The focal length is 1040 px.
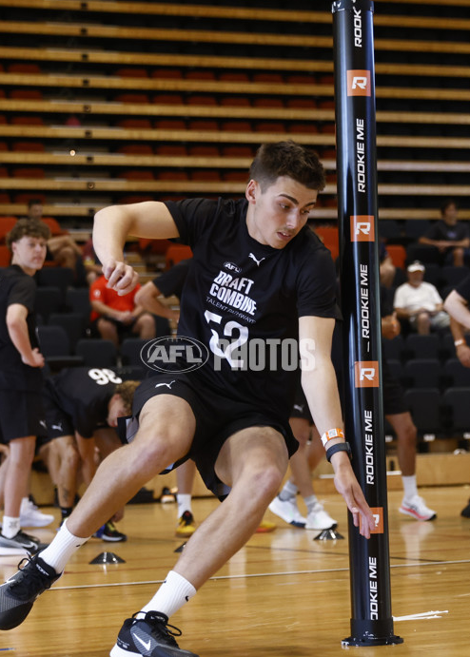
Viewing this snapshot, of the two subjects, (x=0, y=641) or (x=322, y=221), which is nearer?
(x=0, y=641)

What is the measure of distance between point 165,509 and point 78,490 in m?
0.81

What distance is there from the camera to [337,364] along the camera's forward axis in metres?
6.09

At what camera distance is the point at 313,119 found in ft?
52.5

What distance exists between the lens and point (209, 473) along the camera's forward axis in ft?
10.1

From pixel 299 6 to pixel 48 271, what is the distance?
24.8 feet

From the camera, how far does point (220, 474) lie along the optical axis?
3.03 meters

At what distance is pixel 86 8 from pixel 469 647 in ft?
44.7

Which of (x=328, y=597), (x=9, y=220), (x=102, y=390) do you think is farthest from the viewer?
(x=9, y=220)

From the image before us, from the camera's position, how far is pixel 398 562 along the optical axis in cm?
474

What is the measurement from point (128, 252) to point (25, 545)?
9.44 metres

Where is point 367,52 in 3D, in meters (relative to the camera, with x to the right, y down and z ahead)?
(0.39, -0.80, 3.05)

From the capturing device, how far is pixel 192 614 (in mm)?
3540

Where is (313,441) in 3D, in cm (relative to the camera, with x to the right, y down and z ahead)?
(53, 77, 708)

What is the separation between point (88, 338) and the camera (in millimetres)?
10180

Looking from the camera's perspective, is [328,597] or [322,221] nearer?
[328,597]

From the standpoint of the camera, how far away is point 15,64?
585 inches

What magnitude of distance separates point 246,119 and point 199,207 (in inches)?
513

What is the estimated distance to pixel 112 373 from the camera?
20.6ft

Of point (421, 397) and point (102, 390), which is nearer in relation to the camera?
point (102, 390)

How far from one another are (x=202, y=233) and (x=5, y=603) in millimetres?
1233

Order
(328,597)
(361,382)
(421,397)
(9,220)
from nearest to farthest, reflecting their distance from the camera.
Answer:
1. (361,382)
2. (328,597)
3. (421,397)
4. (9,220)

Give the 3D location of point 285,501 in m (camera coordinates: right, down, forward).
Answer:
(0.33, 1.12, 6.69)
